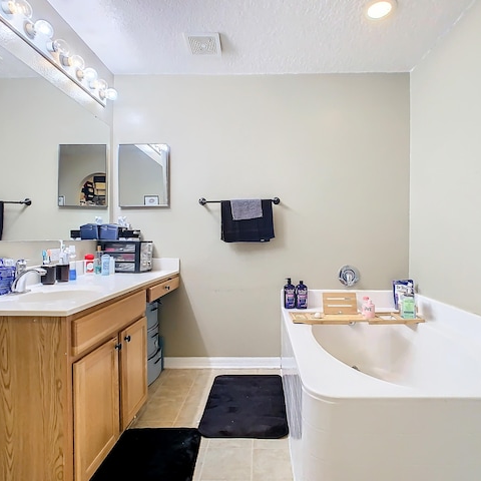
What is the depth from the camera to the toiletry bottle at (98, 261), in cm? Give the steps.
Opposite edges: (99, 245), (97, 274)
Physical size across the view ≈ 21.1 cm
Apparent size = √((99 − 97)² + (274 − 245)²) = 29 px
Focal length ≈ 300 px
Distance from the camera = focal length × physical size / apparent size = 300 × 21.1 / 29 = 218.3 cm
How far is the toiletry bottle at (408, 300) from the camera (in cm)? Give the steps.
Opposite edges: (405, 286), (408, 319)
Physical size across the view ≈ 22.3 cm
Apparent size = √((408 − 405)² + (319 − 286)²) = 33 px
Distance from the camera = focal length × physical size / apparent size = 300 × 22.3 / 33 = 202.7 cm
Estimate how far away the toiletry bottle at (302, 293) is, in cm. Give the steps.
Opposite edges: (301, 280), (301, 309)
Physical size across the view ≈ 21.5 cm
Apparent size = 309 − 280 = 29 px
Distance from the camera = focal length × physical size / apparent size = 300 × 21.5 / 29 = 222.4 cm
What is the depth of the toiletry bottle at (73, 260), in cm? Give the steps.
Opposite edges: (72, 245), (73, 280)
Physical size across the view ≈ 22.1 cm
Apparent size = √((73 − 72)² + (280 − 245)²) = 35 px
Distance from the camera = focal length × physical size / apparent size = 300 × 22.1 / 35 = 189.4 cm
